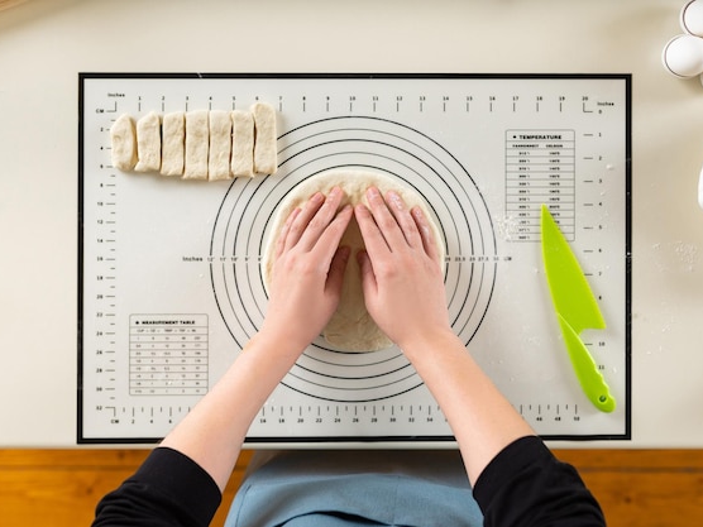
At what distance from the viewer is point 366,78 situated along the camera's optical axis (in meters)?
0.75

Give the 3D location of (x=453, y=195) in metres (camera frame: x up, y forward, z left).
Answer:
(0.08, 0.75, -0.13)

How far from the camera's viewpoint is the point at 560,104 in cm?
75

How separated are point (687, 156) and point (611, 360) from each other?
27cm

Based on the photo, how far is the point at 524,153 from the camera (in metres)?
0.75

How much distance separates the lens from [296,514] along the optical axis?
67 cm

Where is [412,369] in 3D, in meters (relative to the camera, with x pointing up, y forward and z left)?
(-0.13, 0.75, -0.08)

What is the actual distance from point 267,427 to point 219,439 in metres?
0.11

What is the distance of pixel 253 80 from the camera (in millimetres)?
749

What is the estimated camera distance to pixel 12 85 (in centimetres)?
76

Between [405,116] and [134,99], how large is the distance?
0.33m

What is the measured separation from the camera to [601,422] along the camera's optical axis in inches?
29.7

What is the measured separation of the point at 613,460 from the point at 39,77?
975mm

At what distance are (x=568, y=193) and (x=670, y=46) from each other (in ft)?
0.69

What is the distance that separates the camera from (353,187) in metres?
0.74

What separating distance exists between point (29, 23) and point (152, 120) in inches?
7.8

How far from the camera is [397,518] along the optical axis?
2.14 ft

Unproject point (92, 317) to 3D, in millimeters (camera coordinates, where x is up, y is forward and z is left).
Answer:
(-67, 758, 317)
